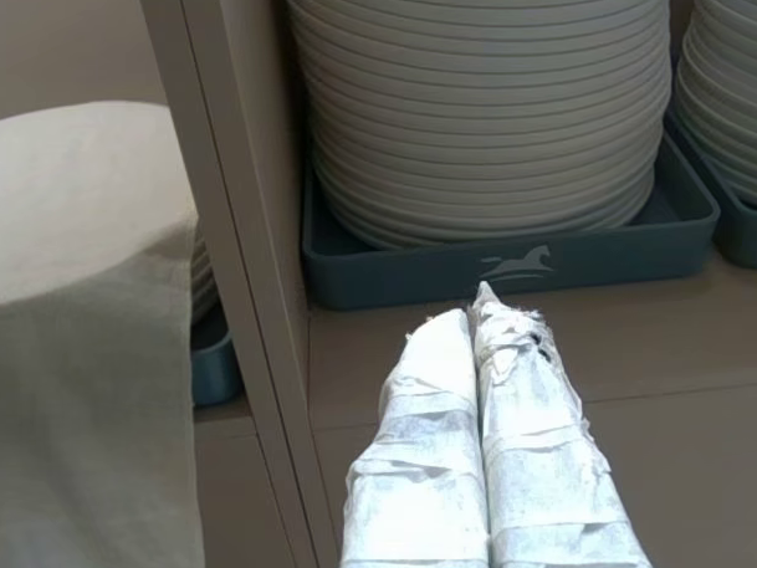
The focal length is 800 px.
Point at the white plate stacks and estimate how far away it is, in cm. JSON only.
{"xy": [480, 73], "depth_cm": 42.4}
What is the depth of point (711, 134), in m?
0.54
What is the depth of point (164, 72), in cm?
31.4
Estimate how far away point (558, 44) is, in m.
0.42
